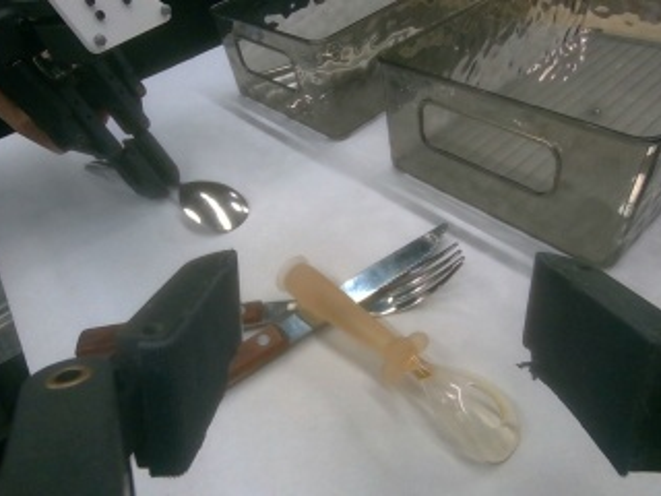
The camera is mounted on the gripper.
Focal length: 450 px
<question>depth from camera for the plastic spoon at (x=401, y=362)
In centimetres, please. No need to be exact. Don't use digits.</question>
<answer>Nineteen centimetres</answer>
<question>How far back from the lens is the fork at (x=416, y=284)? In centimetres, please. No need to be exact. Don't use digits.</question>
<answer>Twenty-three centimetres</answer>
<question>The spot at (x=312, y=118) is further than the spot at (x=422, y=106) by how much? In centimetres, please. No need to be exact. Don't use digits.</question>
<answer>Ten centimetres</answer>
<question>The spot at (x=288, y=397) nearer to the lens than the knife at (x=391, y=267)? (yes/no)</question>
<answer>Yes</answer>
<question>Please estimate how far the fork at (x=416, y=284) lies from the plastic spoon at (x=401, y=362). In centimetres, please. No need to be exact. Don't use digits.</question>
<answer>Six centimetres</answer>
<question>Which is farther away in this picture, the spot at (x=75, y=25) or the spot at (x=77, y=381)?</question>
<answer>The spot at (x=75, y=25)</answer>
